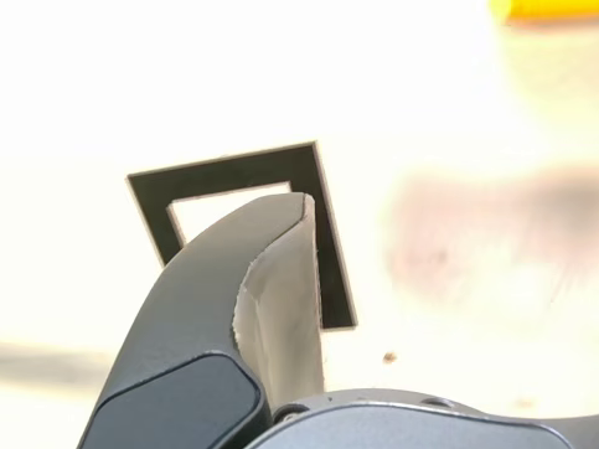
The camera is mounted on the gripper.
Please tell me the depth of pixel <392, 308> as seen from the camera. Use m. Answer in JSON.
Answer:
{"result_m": 0.25}
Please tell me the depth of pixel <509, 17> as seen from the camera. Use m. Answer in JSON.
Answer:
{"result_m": 0.15}
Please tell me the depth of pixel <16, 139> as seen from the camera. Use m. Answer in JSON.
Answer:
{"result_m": 0.24}
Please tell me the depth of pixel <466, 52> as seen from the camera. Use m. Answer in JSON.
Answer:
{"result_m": 0.19}
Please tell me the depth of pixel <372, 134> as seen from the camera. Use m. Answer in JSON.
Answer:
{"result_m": 0.21}
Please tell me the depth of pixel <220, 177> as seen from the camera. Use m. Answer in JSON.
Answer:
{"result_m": 0.23}
